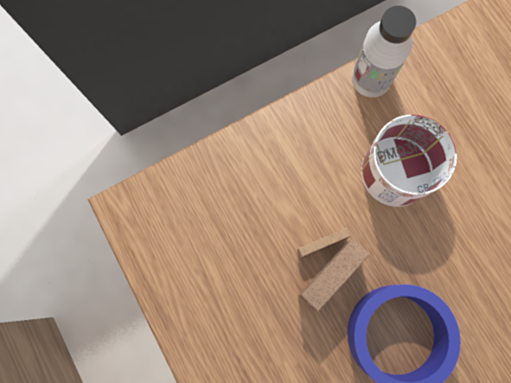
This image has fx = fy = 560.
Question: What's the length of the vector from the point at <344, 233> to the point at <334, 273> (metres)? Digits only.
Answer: 0.051

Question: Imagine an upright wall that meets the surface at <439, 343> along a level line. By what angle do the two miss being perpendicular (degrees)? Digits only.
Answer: 90

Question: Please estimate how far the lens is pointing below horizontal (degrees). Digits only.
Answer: 80

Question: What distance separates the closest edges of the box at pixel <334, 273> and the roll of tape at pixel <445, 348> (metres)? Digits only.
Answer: 0.027

